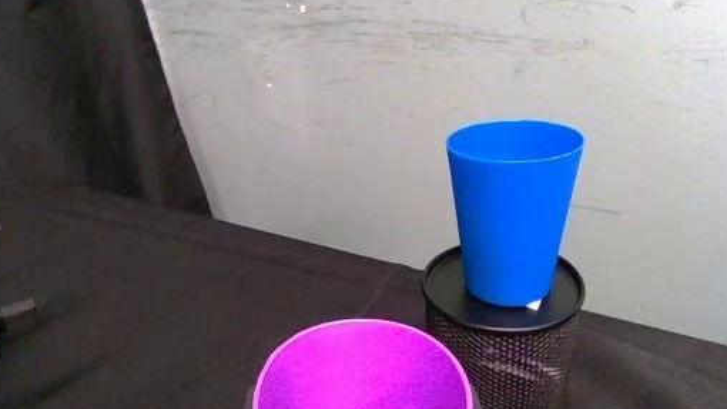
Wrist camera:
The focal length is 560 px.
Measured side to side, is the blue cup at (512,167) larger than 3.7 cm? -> yes
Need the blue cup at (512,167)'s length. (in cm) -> around 9.7 cm
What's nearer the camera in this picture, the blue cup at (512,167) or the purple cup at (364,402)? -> The purple cup is closest.
